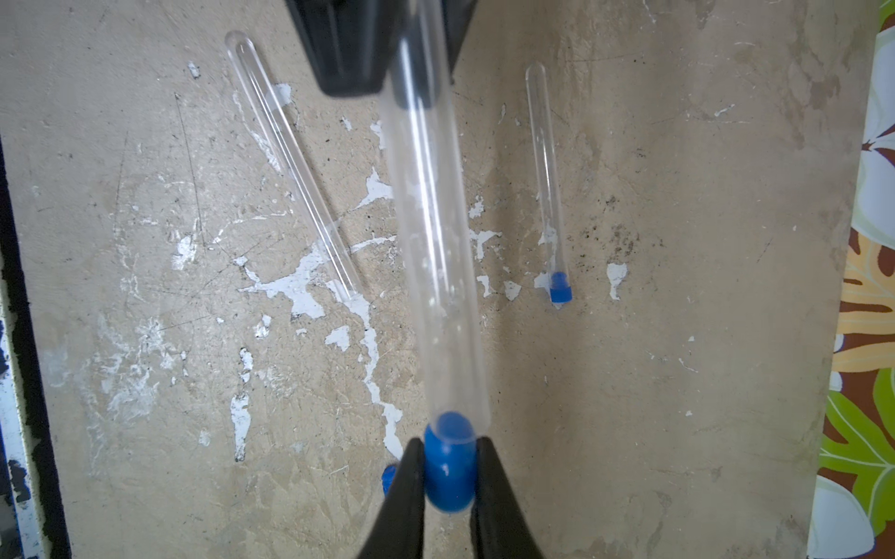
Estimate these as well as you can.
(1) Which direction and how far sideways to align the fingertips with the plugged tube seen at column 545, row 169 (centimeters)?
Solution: From here, 7.3 centimeters right.
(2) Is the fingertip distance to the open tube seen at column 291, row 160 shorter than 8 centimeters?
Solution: no
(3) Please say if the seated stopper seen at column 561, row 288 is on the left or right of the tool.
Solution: Right, judging by the image.
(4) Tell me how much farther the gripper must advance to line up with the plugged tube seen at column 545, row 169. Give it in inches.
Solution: Something like 7.2 inches.
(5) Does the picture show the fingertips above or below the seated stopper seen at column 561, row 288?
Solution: In the picture, the fingertips are below the seated stopper seen at column 561, row 288.
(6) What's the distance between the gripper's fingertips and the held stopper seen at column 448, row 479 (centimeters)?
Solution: 1.6 centimeters in a straight line.
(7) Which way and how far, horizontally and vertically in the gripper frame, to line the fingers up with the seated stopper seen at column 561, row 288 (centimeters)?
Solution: Move 8.5 centimeters right and 2.5 centimeters down.
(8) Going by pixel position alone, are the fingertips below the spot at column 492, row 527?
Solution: No.
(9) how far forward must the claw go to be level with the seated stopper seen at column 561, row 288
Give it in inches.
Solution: It's 5.8 inches.
